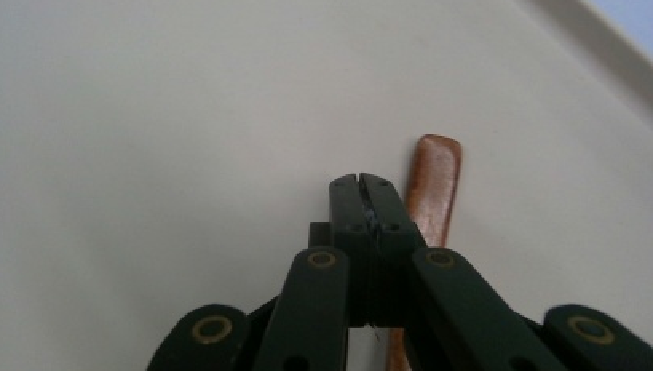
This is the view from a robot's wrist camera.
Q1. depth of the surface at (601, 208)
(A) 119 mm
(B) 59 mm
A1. (A) 119 mm

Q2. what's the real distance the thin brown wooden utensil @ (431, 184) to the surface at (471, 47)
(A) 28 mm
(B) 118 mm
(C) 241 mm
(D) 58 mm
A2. (D) 58 mm

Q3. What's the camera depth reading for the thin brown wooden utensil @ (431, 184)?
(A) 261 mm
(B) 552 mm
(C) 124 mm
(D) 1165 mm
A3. (C) 124 mm

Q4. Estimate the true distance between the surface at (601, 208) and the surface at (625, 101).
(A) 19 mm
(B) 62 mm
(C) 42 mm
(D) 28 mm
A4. (C) 42 mm

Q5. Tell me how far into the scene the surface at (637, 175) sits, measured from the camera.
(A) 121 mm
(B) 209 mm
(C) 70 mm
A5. (A) 121 mm

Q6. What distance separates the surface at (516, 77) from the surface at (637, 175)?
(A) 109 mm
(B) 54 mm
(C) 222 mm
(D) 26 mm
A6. (B) 54 mm

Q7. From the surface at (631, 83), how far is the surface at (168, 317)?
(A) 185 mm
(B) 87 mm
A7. (A) 185 mm

